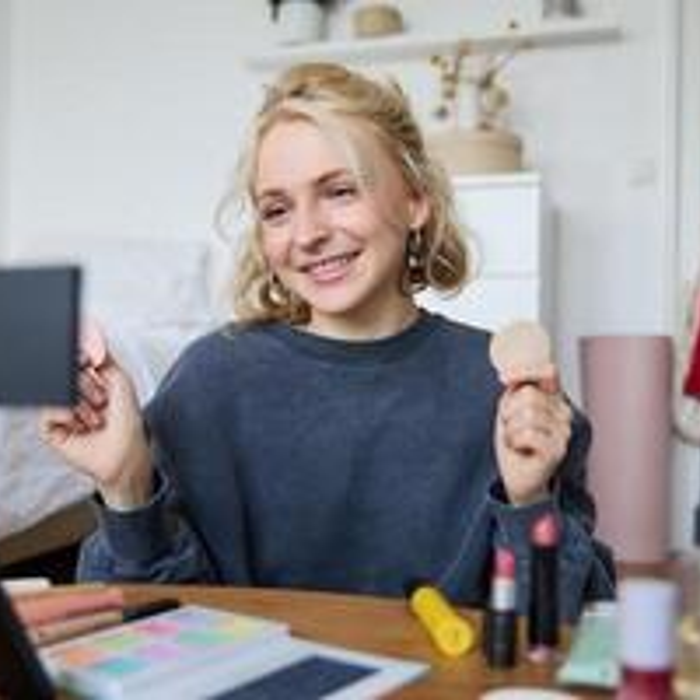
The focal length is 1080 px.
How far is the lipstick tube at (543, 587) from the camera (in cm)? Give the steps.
Edges: (541, 515), (544, 661)
Physical span ≈ 6.6 cm
Span in the image = √((544 − 541)² + (661 − 515)²) = 146 px
Distance = focal length × physical span ÷ span in the image = 1080 × 6.6 ÷ 146 = 48.8 cm
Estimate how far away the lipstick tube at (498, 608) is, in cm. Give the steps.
Edges: (500, 548), (500, 669)
Physical span ≈ 5.4 cm
Span in the image = 669 − 548 = 121 px
Distance = focal length × physical span ÷ span in the image = 1080 × 5.4 ÷ 121 = 48.2 cm
